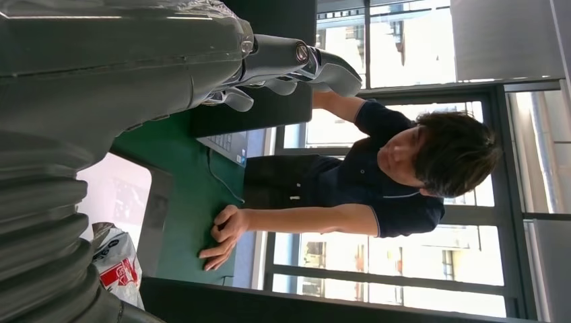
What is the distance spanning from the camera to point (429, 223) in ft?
2.406

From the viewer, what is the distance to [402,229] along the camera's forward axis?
2.416 feet

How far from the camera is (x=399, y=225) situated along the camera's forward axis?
73.5 centimetres
